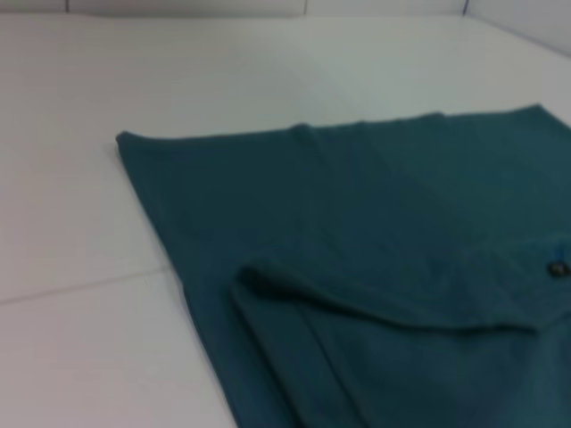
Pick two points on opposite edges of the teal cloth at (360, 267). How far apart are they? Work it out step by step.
Physical span ≈ 27.9 cm
Edge pixels: (174, 267), (546, 267)
Span in the image = 546 - 174 = 372 px
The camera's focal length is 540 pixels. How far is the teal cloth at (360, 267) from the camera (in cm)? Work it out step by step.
Distance = focal length × physical span / span in the image = 540 × 27.9 / 372 = 40.5 cm
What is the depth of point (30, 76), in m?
0.598
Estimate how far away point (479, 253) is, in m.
0.424
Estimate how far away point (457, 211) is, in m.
0.472
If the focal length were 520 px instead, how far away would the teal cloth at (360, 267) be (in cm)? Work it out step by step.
Distance = focal length × physical span / span in the image = 520 × 27.9 / 372 = 39.0 cm
